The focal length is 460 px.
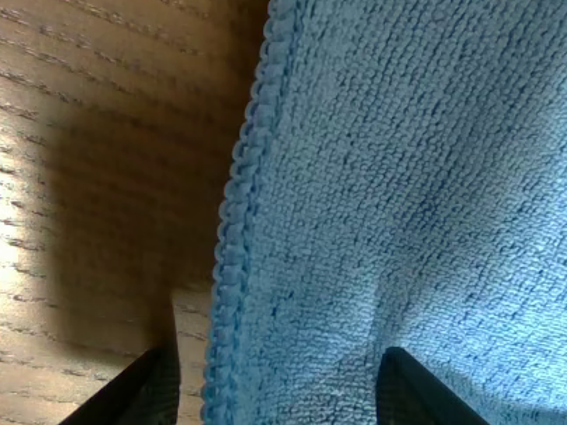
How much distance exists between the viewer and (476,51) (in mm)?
81

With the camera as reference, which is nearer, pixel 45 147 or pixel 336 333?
pixel 45 147

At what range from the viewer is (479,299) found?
0.342 feet

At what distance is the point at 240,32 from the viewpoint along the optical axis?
0.075 m

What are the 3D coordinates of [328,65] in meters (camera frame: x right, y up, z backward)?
(0.007, 0.024, -0.075)

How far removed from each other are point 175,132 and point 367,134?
34mm

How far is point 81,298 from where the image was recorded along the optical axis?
0.085 m

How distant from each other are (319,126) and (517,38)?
0.040 m

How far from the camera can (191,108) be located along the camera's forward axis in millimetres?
77

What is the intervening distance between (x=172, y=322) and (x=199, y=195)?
28mm

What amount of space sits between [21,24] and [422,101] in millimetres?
66

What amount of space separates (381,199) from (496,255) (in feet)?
0.109

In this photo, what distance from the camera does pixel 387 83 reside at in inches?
3.12

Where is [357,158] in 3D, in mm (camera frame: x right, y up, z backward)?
(13, 10, -83)

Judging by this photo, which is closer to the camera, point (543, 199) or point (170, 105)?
point (170, 105)

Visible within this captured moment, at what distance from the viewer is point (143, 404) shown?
0.073 meters

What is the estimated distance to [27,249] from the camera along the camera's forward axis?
0.079 meters

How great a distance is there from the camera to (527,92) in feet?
0.285

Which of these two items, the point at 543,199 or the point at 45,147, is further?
the point at 543,199

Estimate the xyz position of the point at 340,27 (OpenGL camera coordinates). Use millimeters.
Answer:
(9, 30, -73)

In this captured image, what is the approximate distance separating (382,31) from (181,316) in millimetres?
66
